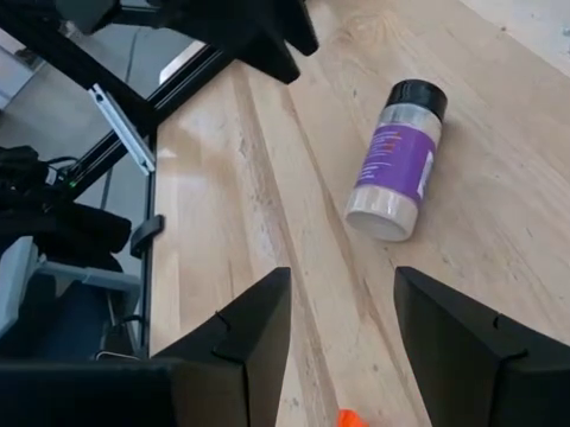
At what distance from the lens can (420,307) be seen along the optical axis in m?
0.09

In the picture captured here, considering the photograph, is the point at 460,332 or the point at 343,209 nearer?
the point at 460,332

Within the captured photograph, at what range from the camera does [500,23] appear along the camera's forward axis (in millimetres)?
307

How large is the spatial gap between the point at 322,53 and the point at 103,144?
45.2cm

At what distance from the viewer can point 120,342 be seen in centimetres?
38.0

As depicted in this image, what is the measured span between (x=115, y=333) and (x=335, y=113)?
31.1cm

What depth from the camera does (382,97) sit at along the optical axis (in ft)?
1.15

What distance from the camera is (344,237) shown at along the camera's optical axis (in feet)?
0.99

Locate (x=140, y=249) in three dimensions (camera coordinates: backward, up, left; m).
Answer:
(-0.487, -0.045, 0.179)

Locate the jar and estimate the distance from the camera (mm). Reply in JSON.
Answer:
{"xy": [399, 160], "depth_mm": 248}

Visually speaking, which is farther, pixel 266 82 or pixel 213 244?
pixel 266 82

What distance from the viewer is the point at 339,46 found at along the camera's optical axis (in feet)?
1.43

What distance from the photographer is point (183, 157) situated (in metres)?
0.54

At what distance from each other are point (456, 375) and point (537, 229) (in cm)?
18.8

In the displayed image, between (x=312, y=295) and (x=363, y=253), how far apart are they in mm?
51

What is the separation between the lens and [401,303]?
98mm

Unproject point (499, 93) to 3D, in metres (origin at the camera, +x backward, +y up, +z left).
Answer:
(-0.276, 0.089, -0.159)

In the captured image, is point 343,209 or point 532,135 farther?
point 343,209
